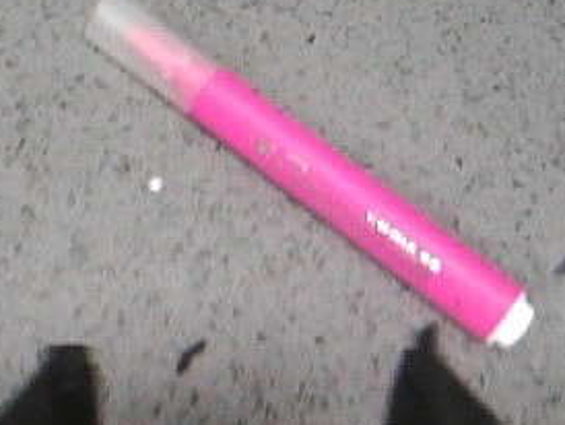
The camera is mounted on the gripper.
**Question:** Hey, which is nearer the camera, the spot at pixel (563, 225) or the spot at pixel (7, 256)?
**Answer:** spot at pixel (7, 256)

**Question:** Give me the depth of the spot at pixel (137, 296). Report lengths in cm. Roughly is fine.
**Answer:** 24

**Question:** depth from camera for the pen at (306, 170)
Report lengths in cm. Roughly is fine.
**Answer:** 25

